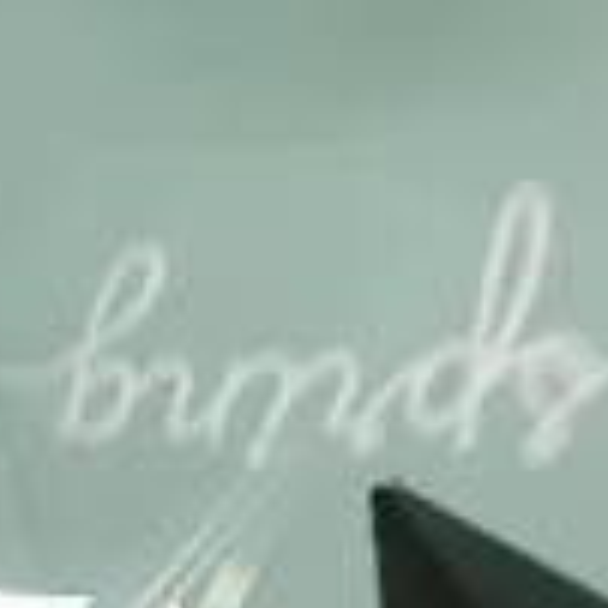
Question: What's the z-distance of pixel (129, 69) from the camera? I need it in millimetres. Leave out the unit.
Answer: 237

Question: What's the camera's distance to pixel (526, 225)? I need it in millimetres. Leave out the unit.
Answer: 224

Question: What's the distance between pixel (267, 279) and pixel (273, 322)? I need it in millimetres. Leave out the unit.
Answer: 8

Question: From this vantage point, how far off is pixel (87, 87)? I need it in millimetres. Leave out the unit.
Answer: 241

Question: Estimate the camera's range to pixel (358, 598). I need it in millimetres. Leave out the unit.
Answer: 260

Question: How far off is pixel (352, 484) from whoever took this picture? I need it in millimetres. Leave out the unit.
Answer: 252

